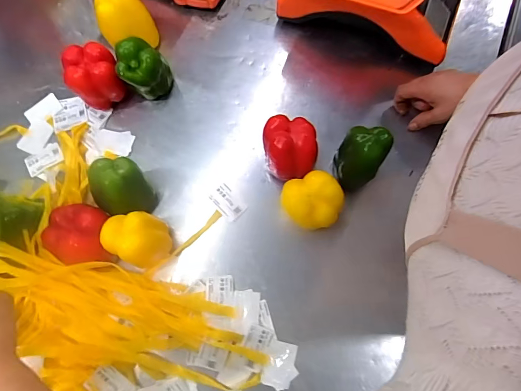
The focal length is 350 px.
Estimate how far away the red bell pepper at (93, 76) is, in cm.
57.1
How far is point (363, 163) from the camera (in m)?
0.484
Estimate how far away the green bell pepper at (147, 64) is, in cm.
56.9
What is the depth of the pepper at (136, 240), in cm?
50.5
